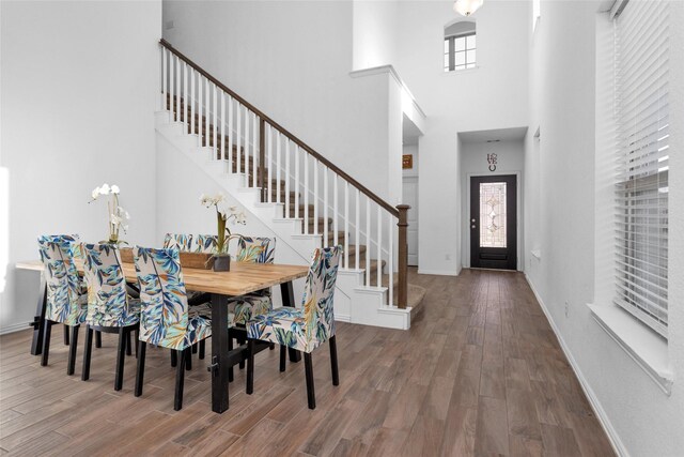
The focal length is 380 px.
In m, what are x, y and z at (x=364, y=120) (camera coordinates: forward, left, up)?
(5.09, -0.31, 1.43)

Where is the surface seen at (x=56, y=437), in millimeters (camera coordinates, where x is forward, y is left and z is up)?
(1939, 1448, -1055)

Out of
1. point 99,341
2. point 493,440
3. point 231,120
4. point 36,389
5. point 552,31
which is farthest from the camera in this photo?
point 231,120

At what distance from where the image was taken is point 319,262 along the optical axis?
2.18m

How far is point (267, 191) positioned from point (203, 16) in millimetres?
3670

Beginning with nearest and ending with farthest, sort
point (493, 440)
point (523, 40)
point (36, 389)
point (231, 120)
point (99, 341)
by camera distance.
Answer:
point (493, 440), point (36, 389), point (99, 341), point (231, 120), point (523, 40)

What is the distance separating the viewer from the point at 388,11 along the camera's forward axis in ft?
22.8

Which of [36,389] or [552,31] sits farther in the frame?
[552,31]

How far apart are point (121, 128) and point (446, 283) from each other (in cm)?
521

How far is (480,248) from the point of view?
8.12m

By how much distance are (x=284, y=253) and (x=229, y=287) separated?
2.30 meters

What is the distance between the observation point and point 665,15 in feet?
5.29

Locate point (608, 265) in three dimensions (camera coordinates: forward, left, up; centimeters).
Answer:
(224, -156, -22)

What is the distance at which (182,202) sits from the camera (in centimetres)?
495

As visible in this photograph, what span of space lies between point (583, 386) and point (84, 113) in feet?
17.3

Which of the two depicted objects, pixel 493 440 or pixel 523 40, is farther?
pixel 523 40

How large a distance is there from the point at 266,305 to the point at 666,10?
9.26ft

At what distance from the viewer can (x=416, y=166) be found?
819 centimetres

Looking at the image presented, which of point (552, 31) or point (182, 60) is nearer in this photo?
point (552, 31)

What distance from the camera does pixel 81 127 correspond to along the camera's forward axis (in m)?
4.21

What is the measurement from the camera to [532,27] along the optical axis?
589 cm

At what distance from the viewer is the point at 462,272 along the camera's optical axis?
7590 millimetres

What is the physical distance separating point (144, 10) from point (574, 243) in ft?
18.3
